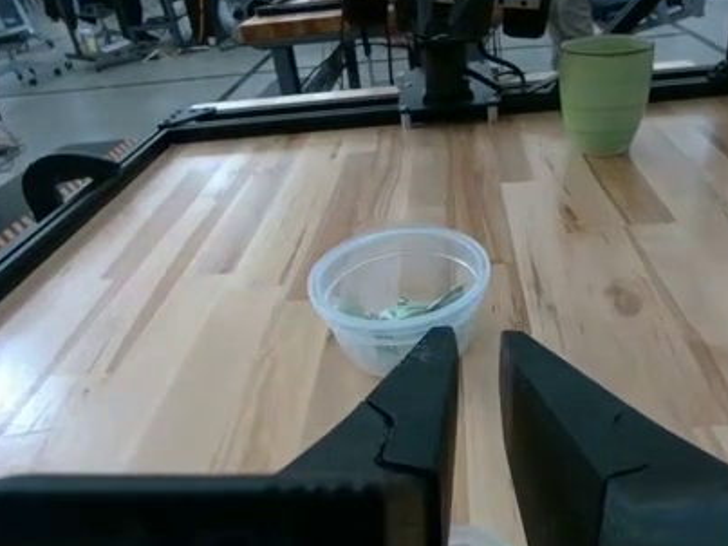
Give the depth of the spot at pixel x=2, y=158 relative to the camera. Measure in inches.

139 inches

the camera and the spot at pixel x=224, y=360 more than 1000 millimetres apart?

no

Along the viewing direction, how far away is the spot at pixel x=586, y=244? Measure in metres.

0.44 metres

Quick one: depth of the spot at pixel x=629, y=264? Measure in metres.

0.40 metres

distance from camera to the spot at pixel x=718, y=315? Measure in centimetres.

34 centimetres

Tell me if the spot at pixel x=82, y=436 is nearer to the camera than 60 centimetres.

yes

